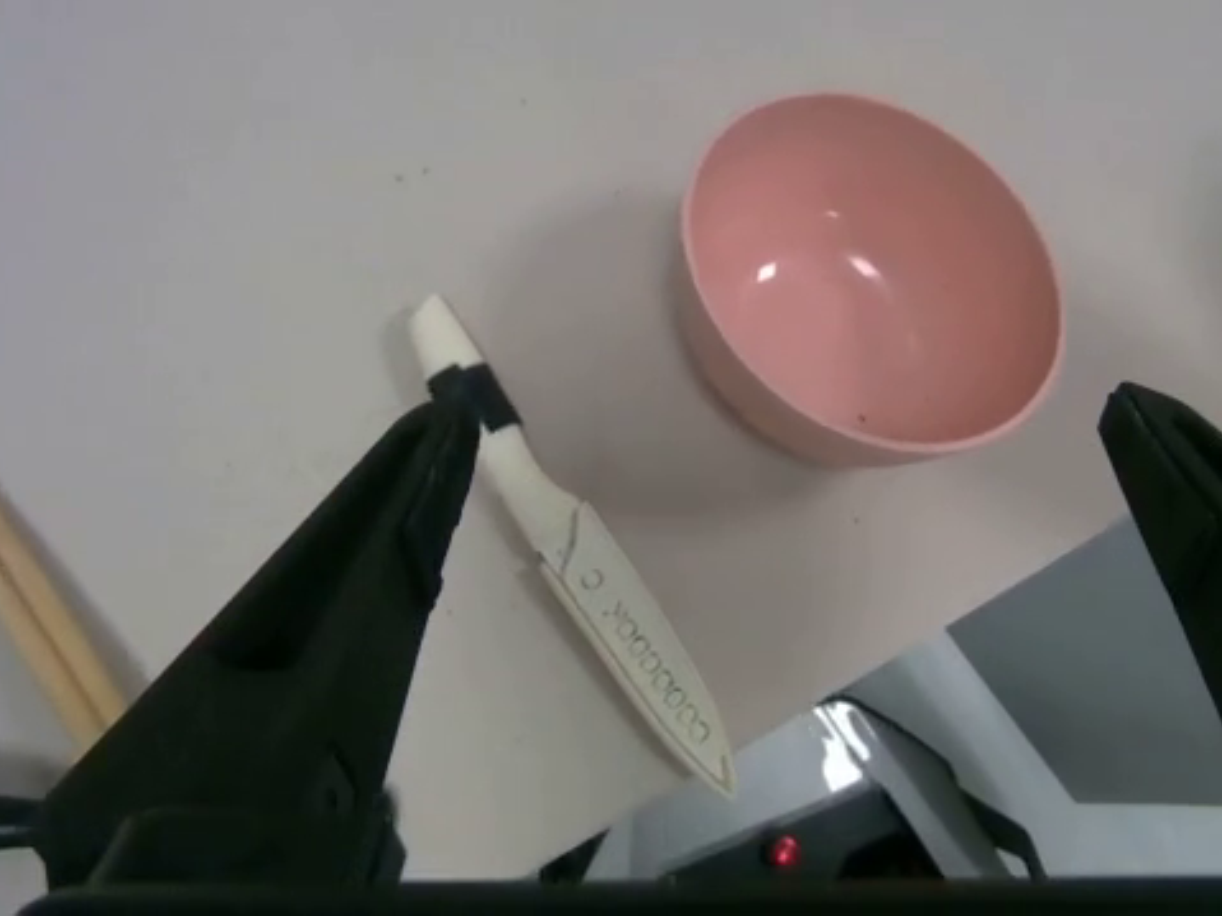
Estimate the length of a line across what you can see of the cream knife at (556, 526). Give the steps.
True size ≈ 19.8 cm
Endpoints: (413, 318), (734, 785)
Size in the image = √((734 − 413)² + (785 − 318)²) = 567 px
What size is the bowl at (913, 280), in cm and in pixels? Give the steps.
True size ≈ 13.8 cm
Endpoints: (692, 280), (1054, 280)
Size in the image = 1054 − 692 = 362 px
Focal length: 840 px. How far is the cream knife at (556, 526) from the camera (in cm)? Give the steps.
Distance from the camera = focal length × true size ÷ size in the image = 840 × 19.8 ÷ 567 = 29.3 cm
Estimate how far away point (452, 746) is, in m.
0.265
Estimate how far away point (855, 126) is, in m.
0.334
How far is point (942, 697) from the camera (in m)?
1.083
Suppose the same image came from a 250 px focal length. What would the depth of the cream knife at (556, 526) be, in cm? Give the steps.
Distance from the camera = focal length × true size ÷ size in the image = 250 × 19.8 ÷ 567 = 8.7 cm
